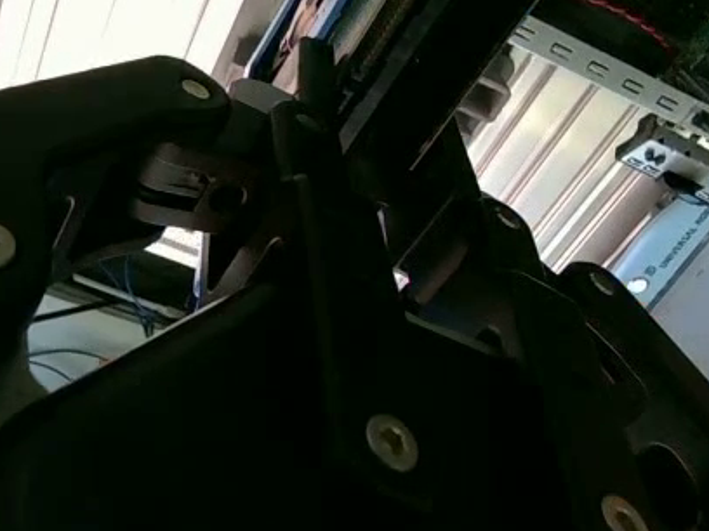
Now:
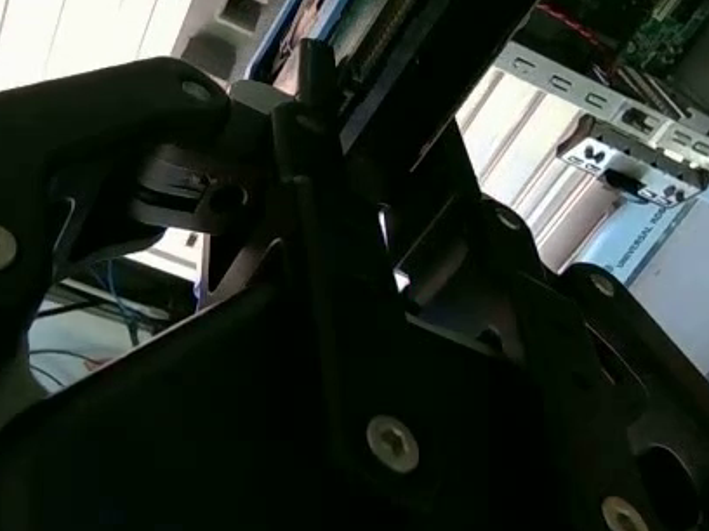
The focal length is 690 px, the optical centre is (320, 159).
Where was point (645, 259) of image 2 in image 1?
[688, 260]
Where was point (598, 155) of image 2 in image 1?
[659, 157]
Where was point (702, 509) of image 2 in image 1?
on the gripper
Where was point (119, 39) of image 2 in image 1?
[168, 40]
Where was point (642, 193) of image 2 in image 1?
[699, 195]
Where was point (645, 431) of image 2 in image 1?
on the gripper
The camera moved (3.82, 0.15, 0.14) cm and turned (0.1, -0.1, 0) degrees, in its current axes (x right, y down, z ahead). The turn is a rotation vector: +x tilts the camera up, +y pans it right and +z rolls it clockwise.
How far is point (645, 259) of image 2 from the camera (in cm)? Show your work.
Same point in image 1: (688, 260)
Lens distortion: small
With the camera's turn undone = (688, 260) rotated by (-0.1, 0.1, 0) degrees = (690, 261)
Disparity in x = 690 - 645 = 45 px
Pixels from centre = 690 - 320 = 370 px
Depth = (focal length · move right - pixels from centre · move ahead) / disparity = (690 · 3.82 - 370 · 0.14) / 45 = (2635.8 - 51.8) / 45 = 2584 / 45 = 57.4 cm
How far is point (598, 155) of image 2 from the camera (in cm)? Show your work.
Same point in image 1: (659, 157)
Lens distortion: small
With the camera's turn undone = (659, 157) rotated by (-0.1, 0.1, 0) degrees = (660, 158)
Disparity in x = 660 - 598 = 62 px
Pixels from centre = 660 - 320 = 340 px
Depth = (focal length · move right - pixels from centre · move ahead) / disparity = (690 · 3.82 - 340 · 0.14) / 62 = (2635.8 - 47.6) / 62 = 2588.2 / 62 = 41.7 cm
